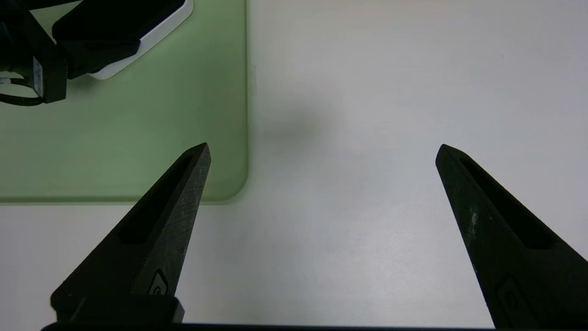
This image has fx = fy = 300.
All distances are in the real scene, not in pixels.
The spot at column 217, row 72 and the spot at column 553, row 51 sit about 13.2 inches from each other.
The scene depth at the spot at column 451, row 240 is 11.5 inches.
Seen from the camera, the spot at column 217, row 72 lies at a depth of 12.0 inches.
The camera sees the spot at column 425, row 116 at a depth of 11.6 inches.
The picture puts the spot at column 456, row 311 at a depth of 11.4 inches.
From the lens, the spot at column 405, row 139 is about 11.6 inches away.
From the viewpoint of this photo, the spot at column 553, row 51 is 11.4 inches away.
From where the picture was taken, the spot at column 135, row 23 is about 11.0 inches away.
